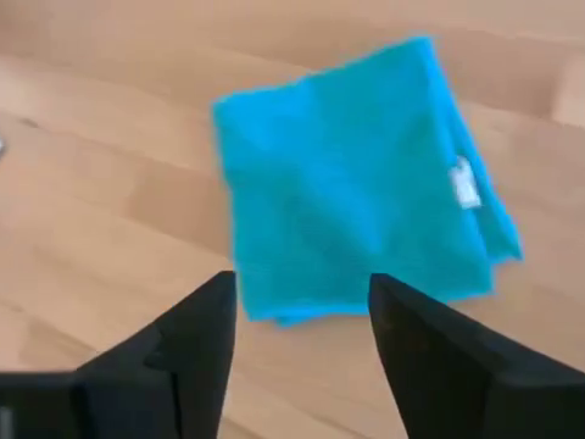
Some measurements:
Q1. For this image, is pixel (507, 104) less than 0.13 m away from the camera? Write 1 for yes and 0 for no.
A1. 0

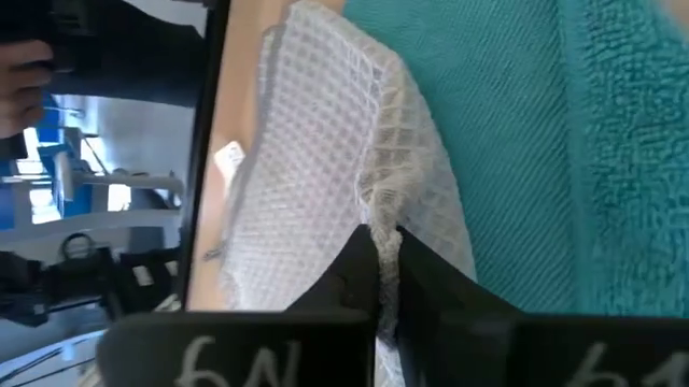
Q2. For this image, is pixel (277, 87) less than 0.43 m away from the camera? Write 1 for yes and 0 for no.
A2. 1

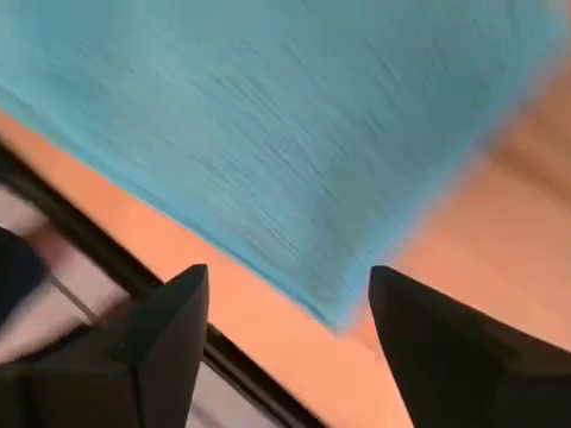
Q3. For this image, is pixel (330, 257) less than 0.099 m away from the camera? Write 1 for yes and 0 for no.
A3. 0

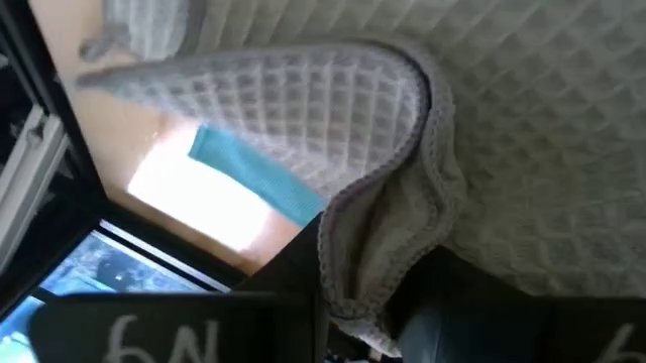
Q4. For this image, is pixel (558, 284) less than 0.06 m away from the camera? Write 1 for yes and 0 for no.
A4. 0

